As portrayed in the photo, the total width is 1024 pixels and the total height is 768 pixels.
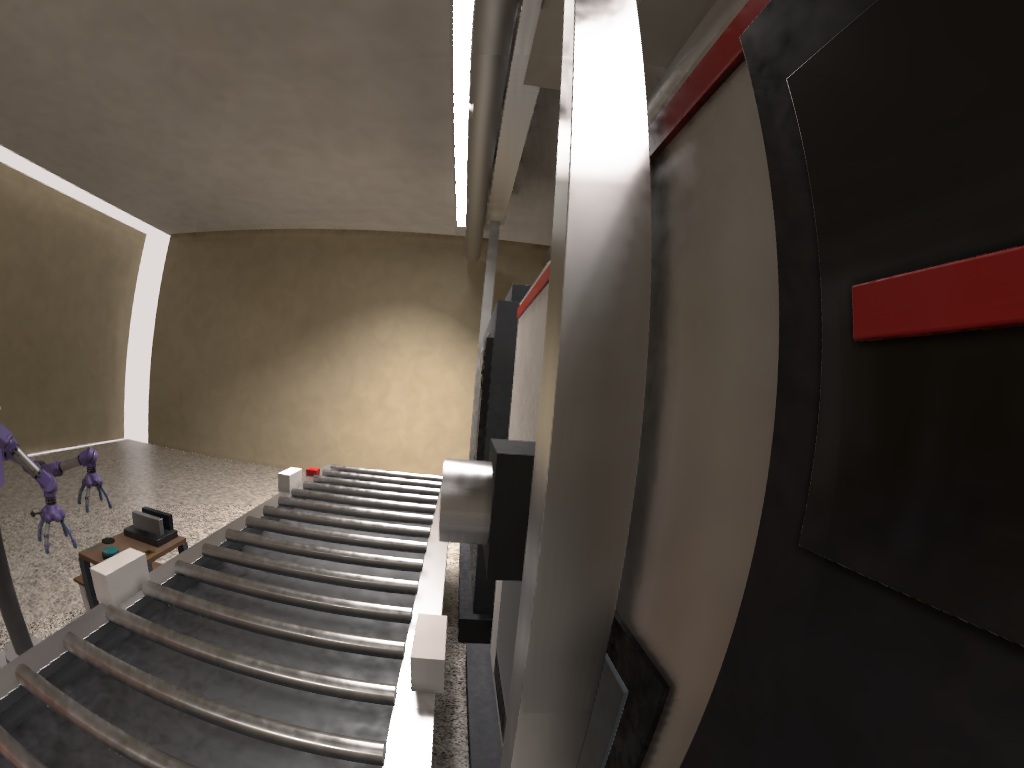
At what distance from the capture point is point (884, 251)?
14.7 cm

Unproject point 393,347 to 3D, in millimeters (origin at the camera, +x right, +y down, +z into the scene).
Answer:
(-2085, -642, 7163)

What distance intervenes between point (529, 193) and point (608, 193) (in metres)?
5.384

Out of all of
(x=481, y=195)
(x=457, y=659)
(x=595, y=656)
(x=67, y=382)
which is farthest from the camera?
(x=67, y=382)

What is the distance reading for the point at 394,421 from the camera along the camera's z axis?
7.166 metres

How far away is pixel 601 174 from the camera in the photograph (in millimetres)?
514

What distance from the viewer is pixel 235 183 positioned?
189.24 inches

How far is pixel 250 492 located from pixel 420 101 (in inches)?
219.53

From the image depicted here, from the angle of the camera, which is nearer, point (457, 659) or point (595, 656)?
point (595, 656)

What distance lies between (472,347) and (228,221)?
5390mm

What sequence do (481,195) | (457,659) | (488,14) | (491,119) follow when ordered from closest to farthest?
(488,14) → (457,659) → (491,119) → (481,195)

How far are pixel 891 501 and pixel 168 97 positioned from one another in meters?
5.369

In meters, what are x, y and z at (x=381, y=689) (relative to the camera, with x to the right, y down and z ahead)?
(-0.367, 0.859, 0.921)

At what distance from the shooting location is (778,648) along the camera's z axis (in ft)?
0.641

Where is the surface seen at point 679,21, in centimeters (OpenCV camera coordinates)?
(118.4, -256.3, 200.9)

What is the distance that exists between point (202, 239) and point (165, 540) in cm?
773.3

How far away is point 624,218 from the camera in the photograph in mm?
518

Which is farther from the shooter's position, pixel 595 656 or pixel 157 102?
pixel 157 102

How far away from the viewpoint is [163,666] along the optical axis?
851 millimetres

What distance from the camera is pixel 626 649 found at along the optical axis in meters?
0.488

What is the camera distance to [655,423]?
1.792 ft

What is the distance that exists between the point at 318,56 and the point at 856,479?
414.0 cm
